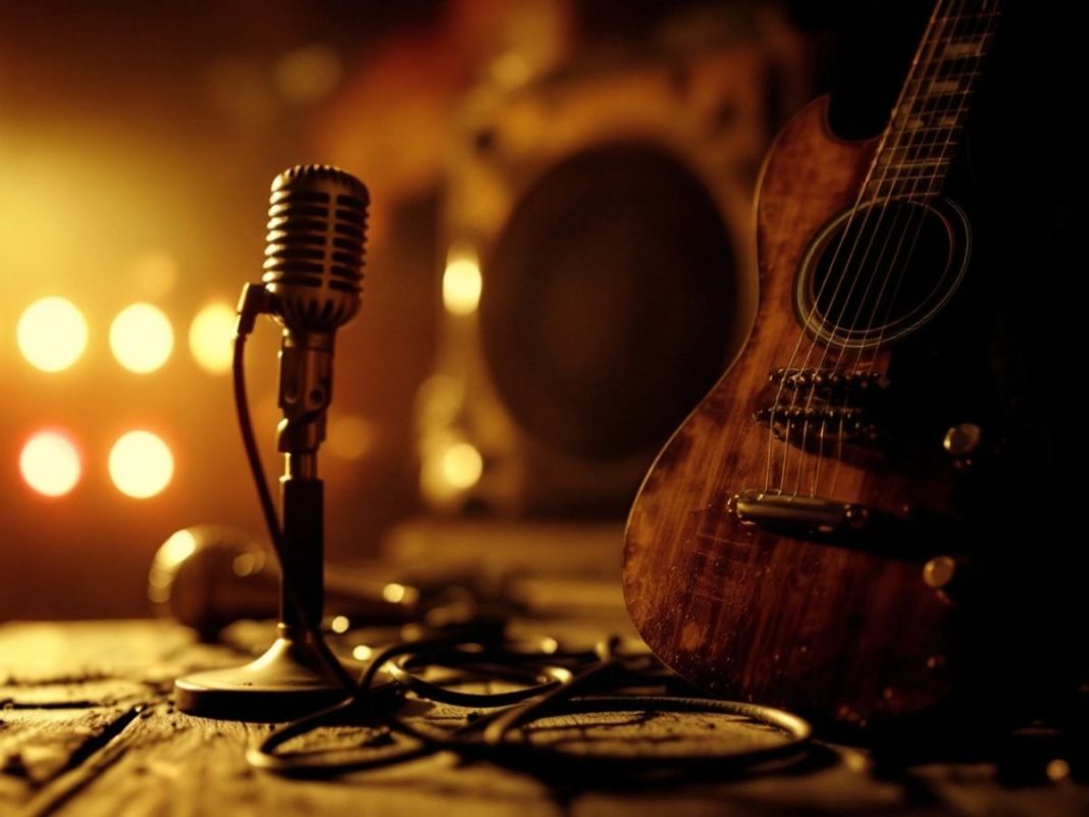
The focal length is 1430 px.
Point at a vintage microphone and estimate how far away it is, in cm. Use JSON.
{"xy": [305, 400], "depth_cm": 101.6}
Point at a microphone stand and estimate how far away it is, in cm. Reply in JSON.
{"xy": [302, 561], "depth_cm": 102.0}
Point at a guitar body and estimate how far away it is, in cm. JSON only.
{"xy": [798, 575], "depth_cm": 91.9}
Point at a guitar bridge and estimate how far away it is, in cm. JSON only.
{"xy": [844, 524], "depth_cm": 88.2}
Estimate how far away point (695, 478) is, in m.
0.987
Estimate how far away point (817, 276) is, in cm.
102.3
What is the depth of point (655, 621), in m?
0.972
